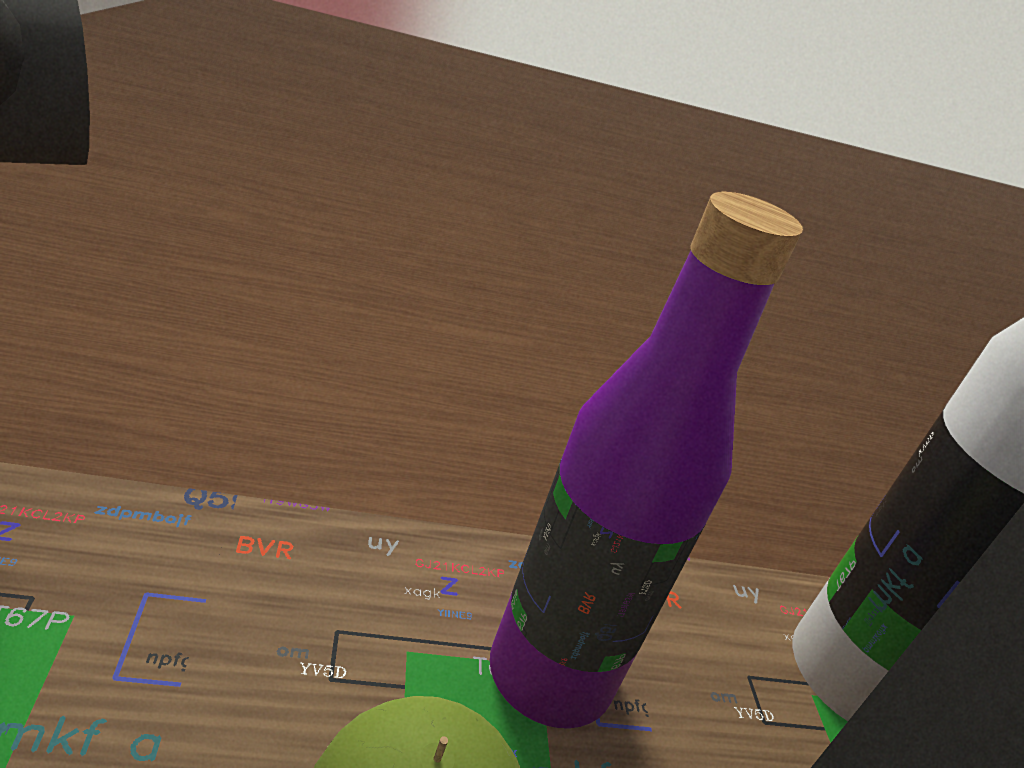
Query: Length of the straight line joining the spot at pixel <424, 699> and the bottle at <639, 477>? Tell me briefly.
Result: About 10.6 centimetres apart.
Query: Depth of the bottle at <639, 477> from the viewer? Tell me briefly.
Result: Depth: 28.6 centimetres.
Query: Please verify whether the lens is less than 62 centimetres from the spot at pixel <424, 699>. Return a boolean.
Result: True
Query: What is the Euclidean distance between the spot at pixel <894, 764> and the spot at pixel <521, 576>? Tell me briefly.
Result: 16.8 centimetres or so.
